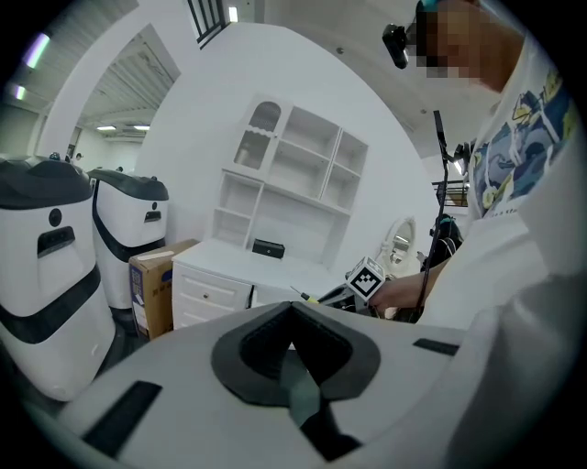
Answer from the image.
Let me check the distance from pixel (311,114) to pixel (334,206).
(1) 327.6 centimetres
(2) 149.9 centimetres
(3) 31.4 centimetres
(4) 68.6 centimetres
4
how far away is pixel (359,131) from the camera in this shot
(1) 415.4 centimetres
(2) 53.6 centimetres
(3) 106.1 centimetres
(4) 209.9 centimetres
3
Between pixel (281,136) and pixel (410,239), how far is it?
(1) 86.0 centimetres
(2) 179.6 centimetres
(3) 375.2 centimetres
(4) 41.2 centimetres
2
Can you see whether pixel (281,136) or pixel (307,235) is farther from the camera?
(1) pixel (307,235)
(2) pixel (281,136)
1
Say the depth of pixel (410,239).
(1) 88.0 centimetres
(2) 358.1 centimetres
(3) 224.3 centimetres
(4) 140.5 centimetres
4
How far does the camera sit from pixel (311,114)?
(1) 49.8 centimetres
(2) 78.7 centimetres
2
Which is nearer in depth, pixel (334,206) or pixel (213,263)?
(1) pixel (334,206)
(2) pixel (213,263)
2
